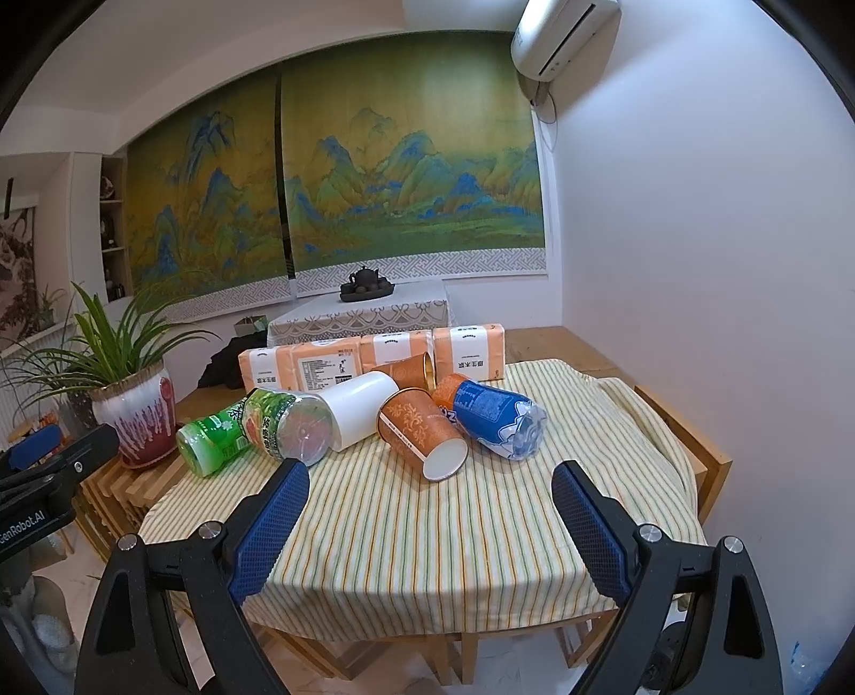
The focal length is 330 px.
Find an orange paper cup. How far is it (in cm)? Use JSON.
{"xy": [411, 423], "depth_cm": 32.0}
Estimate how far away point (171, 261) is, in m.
1.688
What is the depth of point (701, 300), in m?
0.696
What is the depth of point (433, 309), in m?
1.154
